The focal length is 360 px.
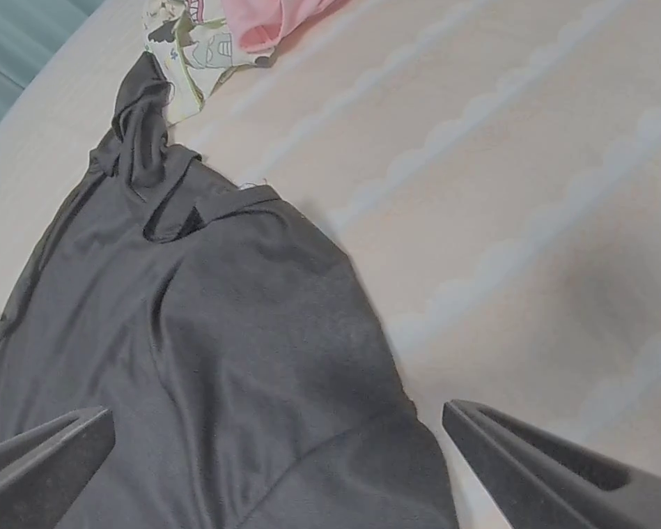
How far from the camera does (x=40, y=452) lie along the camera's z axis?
0.182 ft

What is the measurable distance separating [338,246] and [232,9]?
23.6 cm

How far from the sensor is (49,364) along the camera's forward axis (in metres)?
0.267

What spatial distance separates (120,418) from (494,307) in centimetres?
23.7

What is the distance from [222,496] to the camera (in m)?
0.168

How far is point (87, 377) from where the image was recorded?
9.30 inches

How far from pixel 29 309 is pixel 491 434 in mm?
450

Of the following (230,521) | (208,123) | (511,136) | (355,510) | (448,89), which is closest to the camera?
(355,510)

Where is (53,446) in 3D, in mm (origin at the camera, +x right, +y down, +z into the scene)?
(-57, 41, 59)

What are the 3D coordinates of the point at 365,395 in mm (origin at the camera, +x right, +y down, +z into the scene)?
(17, 60, 164)

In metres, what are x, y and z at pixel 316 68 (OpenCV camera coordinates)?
(-0.007, -0.156, 0.266)

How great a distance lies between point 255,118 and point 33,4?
5.013 ft

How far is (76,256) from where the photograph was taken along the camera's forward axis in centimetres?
30.9

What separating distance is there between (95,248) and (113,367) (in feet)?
0.422

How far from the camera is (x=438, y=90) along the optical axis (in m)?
0.214

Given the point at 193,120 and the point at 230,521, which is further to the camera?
the point at 193,120

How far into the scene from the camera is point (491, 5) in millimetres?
218

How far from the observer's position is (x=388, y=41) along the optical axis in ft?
0.805

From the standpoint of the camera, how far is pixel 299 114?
0.255 meters

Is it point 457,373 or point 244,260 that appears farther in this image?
point 244,260

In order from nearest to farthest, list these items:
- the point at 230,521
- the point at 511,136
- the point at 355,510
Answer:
the point at 355,510 → the point at 230,521 → the point at 511,136

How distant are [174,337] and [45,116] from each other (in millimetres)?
728
